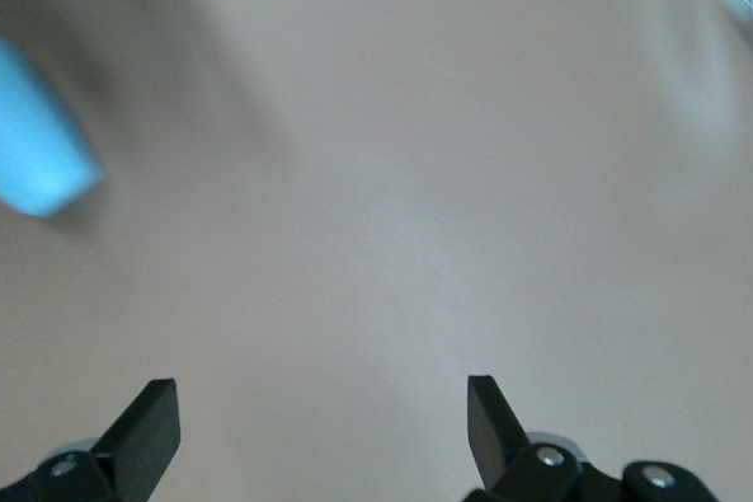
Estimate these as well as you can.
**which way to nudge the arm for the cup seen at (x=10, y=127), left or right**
Left.

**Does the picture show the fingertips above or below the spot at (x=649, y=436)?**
Above.

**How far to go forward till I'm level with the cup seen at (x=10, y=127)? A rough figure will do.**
15 cm.

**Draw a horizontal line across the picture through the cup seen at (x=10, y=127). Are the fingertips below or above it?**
Below.

